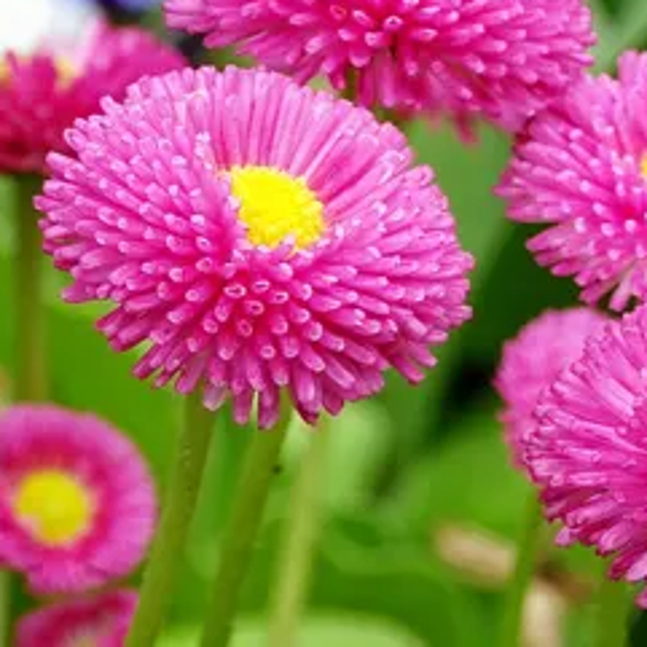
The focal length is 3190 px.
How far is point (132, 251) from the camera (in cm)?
26.3
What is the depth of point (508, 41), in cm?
28.9
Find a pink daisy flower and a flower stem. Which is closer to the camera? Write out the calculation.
Pink daisy flower: pixel (253, 242), depth ~ 26.8 cm
Flower stem: pixel (28, 293), depth ~ 37.5 cm
Depths: 26.8 < 37.5
Closer: pink daisy flower
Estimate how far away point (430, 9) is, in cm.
28.5
